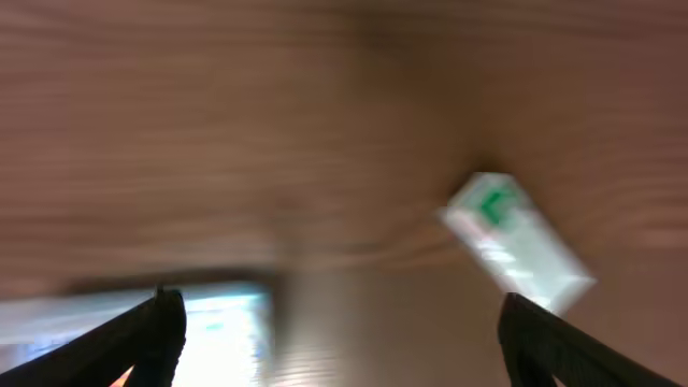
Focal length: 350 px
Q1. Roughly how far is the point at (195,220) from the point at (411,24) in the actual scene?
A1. Approx. 0.25 m.

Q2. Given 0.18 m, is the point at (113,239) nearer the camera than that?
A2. No.

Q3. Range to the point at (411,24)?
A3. Approx. 0.30 m.

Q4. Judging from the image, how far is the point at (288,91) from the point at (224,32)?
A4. Approx. 0.07 m.

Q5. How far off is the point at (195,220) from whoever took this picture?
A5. Approx. 0.29 m.

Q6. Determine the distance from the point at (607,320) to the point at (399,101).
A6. Approx. 0.28 m.

